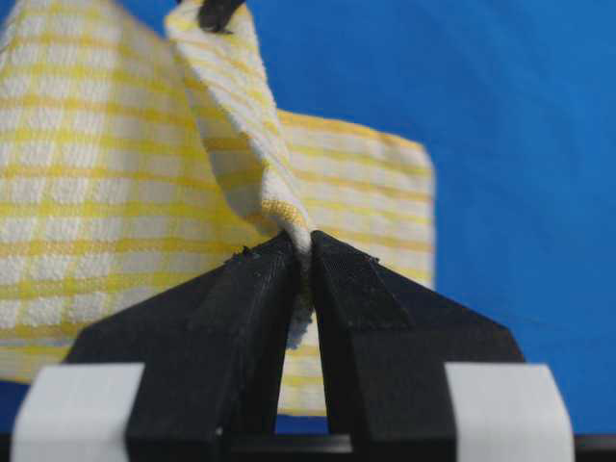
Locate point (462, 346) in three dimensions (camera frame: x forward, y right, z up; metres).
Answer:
(0.076, 0.020, -0.015)

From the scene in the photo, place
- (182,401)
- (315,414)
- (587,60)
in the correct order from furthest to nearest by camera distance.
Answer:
(587,60)
(315,414)
(182,401)

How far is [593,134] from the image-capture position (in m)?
0.350

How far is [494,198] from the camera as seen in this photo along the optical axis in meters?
0.308

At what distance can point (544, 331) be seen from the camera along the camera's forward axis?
0.929 ft

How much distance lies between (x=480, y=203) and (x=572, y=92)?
0.113 metres

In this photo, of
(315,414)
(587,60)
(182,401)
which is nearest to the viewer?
(182,401)

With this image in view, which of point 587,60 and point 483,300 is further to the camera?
point 587,60

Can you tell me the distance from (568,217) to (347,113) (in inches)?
5.02

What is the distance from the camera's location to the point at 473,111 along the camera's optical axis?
329 millimetres

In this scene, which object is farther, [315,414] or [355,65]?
[355,65]

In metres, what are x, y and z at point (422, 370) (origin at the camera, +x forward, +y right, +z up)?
(0.072, 0.015, -0.017)

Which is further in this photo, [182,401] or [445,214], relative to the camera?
[445,214]

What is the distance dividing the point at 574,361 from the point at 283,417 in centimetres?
14.2

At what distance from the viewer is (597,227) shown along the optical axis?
321mm

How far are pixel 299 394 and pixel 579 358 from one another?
0.138 meters

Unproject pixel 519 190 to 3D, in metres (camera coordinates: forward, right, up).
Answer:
(0.315, 0.114, 0.019)

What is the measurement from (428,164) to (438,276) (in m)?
0.057

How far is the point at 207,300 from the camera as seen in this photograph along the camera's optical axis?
93mm

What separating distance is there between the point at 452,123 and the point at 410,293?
24.1 centimetres

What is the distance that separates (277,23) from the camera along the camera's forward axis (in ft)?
1.036

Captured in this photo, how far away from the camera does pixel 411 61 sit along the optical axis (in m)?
0.332

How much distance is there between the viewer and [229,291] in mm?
99
